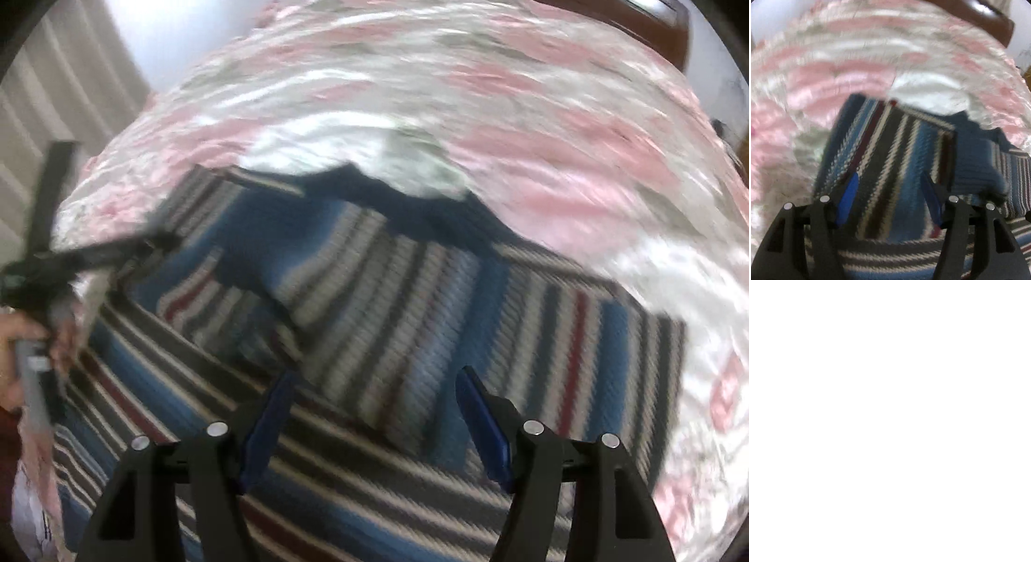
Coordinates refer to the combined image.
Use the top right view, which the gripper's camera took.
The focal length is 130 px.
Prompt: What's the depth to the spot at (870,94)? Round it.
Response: approx. 8 inches

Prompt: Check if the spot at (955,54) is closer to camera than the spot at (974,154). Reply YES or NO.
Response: NO

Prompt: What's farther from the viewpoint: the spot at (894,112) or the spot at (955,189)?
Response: the spot at (894,112)

